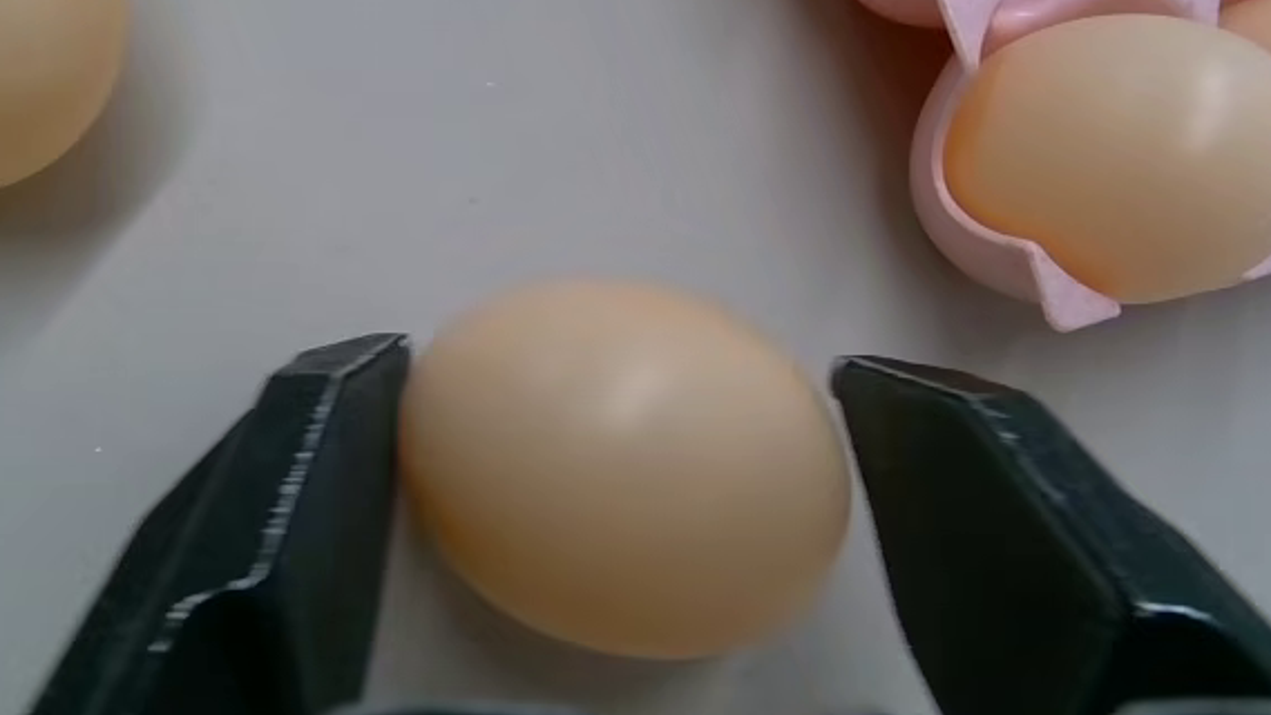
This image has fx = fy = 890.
For the loose egg at 622,468, the width is 1.8 inches.
From the viewpoint of this photo, the loose egg at 622,468 is 3.1 inches away.
